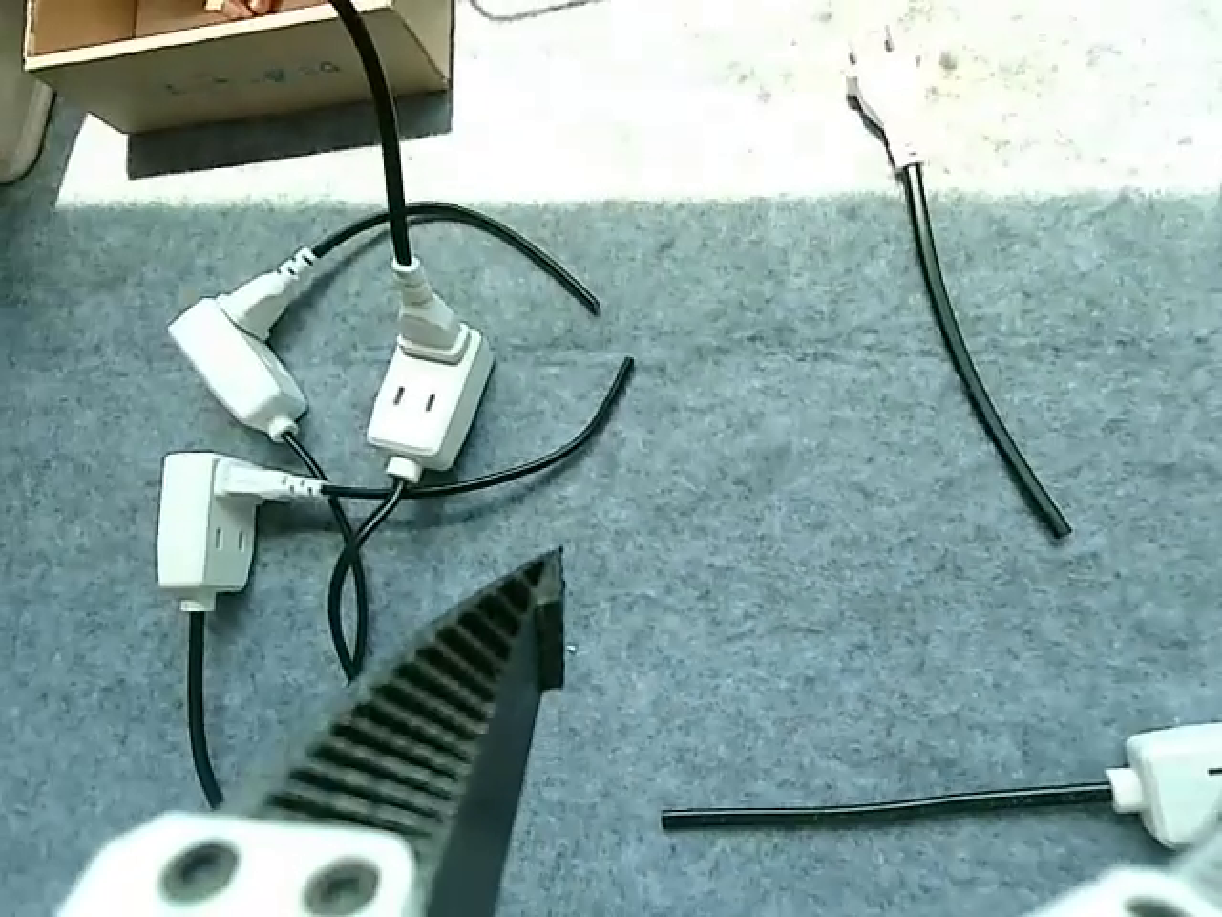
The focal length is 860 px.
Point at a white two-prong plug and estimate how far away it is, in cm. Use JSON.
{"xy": [214, 491], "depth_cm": 30.7}
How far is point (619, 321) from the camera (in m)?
0.305
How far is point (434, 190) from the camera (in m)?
0.331
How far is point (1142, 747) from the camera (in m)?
0.238
